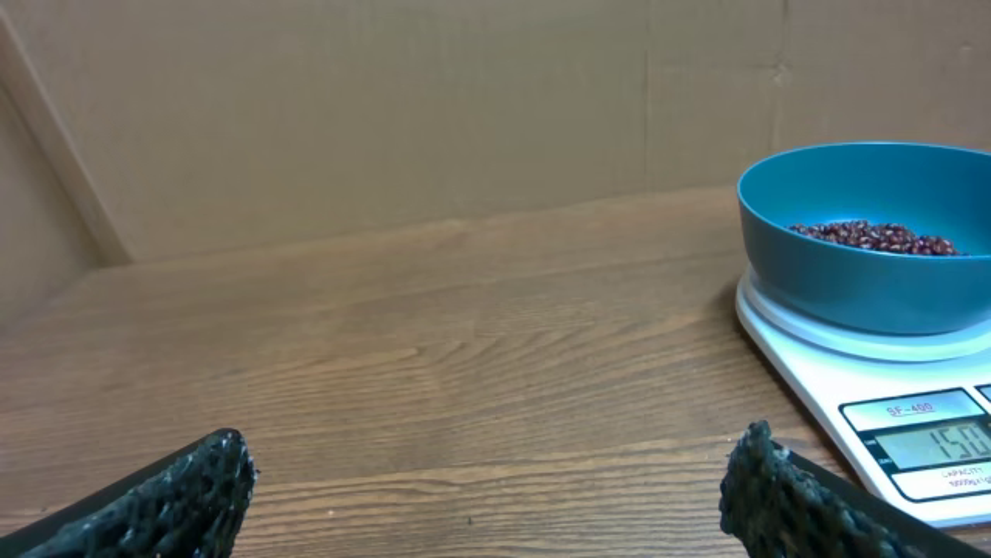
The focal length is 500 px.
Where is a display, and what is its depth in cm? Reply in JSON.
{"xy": [940, 444], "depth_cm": 24.2}
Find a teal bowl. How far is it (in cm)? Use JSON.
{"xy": [914, 185], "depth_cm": 34.6}
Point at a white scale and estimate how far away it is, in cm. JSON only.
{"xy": [892, 389], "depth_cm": 26.8}
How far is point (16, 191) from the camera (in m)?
0.561
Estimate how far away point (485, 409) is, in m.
0.330
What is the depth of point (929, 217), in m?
0.341
